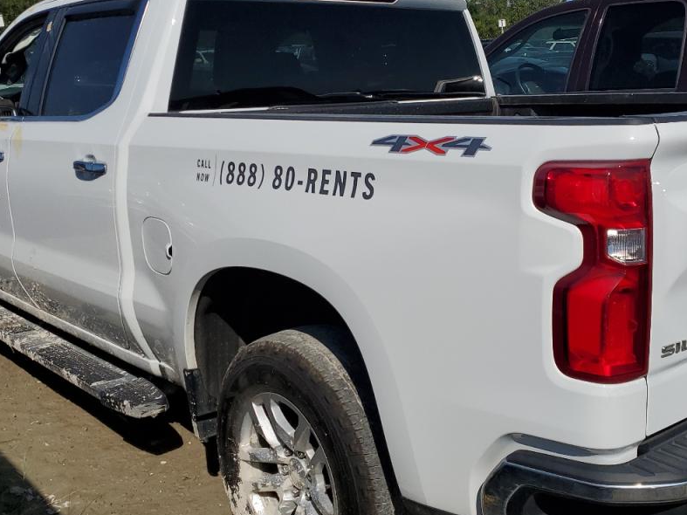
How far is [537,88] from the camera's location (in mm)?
6209

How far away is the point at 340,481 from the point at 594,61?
161 inches

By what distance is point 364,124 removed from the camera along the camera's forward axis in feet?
8.14

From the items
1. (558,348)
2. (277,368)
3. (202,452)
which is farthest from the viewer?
(202,452)

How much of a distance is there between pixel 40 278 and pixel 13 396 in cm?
111

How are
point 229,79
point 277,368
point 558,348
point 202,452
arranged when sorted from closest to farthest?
point 558,348 < point 277,368 < point 229,79 < point 202,452

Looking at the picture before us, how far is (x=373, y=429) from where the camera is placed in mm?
2555

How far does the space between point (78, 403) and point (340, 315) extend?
2.81m

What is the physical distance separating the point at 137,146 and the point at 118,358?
3.58ft

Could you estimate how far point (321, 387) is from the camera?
258 centimetres

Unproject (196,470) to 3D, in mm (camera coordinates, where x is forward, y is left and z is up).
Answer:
(4070, 663, -972)

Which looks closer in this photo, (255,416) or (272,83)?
(255,416)

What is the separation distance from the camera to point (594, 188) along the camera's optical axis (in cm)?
190

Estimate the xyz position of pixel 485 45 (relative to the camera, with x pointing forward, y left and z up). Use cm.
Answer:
(643, -107, 159)

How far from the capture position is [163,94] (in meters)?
3.44

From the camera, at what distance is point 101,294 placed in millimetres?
3734

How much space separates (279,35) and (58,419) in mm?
2373

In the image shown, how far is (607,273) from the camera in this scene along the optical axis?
1920 millimetres

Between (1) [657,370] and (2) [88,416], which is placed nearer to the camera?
(1) [657,370]

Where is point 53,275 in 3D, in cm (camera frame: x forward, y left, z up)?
(412, 132, -8)

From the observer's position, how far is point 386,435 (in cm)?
243

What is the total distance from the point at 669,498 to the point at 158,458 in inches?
111

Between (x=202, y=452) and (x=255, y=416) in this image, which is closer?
(x=255, y=416)
